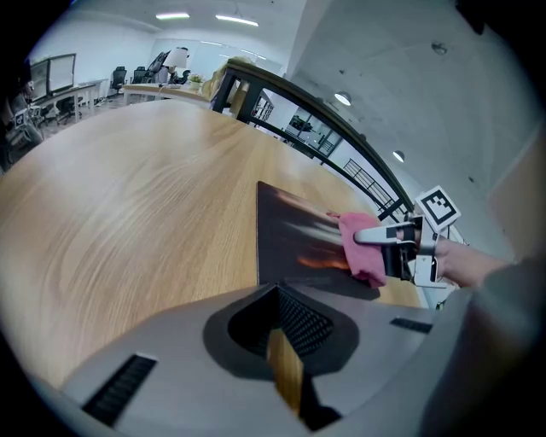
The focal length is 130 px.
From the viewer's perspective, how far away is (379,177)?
4510 millimetres

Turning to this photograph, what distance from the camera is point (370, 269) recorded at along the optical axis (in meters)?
0.162

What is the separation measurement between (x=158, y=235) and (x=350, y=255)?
0.252 meters

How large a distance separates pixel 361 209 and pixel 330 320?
54.4 cm

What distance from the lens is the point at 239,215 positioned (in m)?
0.145

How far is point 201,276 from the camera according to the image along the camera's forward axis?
0.283 ft

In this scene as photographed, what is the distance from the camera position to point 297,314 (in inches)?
2.78

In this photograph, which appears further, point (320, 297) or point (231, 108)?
point (231, 108)

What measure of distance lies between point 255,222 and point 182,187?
0.314 feet

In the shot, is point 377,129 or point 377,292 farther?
point 377,129

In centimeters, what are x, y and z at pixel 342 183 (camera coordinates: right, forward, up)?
(35.5, 59.7, 18.3)

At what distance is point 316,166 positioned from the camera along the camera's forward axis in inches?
20.52

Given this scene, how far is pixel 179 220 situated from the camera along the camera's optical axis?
4.11 inches

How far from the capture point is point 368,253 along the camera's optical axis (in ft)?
0.599

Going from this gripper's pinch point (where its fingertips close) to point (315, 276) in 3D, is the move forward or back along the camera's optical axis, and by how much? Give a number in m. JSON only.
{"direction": "forward", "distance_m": 0.028}

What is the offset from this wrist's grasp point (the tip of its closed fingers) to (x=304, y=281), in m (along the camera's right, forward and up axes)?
(0.025, 0.017, -0.014)

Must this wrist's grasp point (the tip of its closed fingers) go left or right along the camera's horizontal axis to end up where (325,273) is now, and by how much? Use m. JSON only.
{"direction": "right", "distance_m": 0.058}

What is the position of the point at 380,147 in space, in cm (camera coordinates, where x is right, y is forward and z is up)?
(473.6, 420.2, 315.0)

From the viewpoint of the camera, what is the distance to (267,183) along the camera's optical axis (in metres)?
0.224

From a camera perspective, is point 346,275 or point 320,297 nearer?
point 320,297

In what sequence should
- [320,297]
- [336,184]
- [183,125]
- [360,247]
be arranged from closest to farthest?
[320,297]
[360,247]
[183,125]
[336,184]

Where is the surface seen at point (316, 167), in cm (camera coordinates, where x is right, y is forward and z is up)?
(18.3, 50.8, 21.8)

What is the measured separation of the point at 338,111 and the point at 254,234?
22.008 feet

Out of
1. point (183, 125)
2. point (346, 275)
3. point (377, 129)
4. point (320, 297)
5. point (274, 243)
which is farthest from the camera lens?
point (377, 129)

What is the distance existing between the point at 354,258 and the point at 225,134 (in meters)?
0.404

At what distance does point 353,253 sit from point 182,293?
0.762 ft

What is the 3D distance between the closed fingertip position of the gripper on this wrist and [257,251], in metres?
0.035
